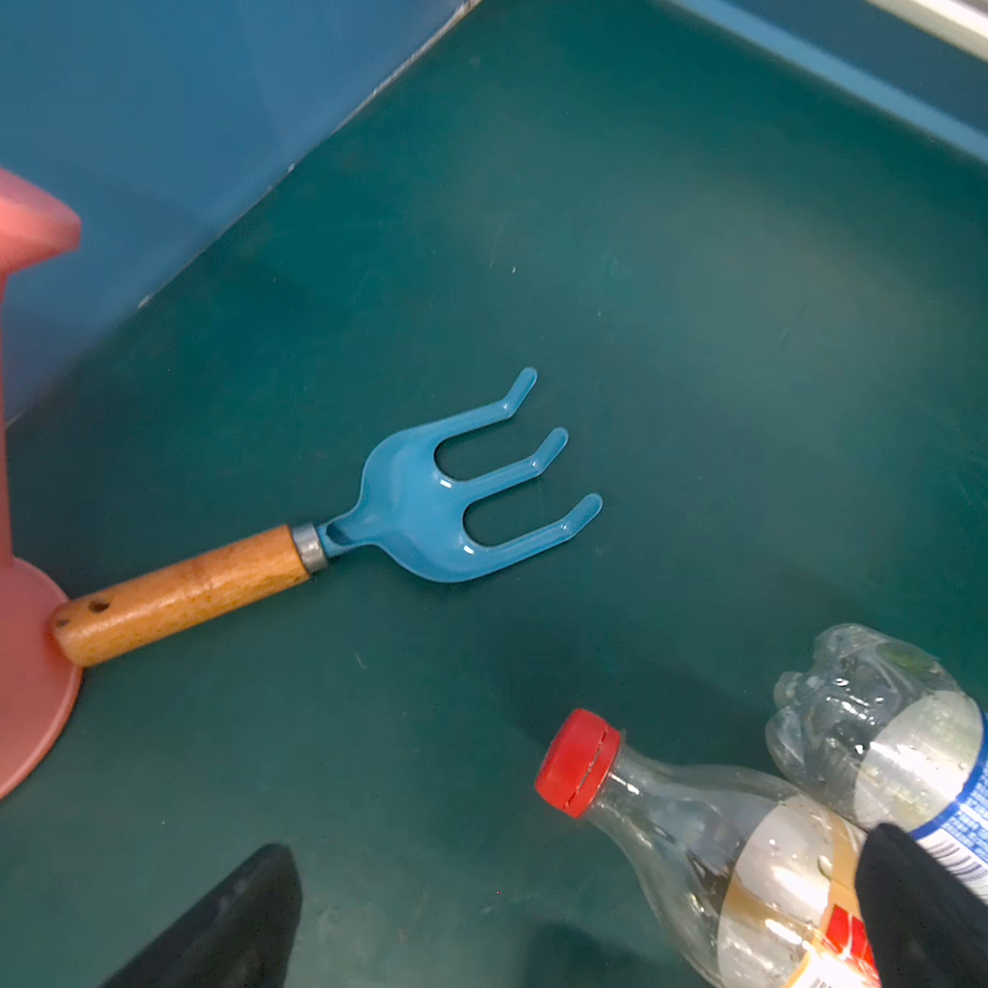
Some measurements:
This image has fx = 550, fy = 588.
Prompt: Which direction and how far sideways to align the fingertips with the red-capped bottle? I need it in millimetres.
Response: 51 mm right, roughly.

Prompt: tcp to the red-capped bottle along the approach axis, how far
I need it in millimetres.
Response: 43 mm from the fingertips.

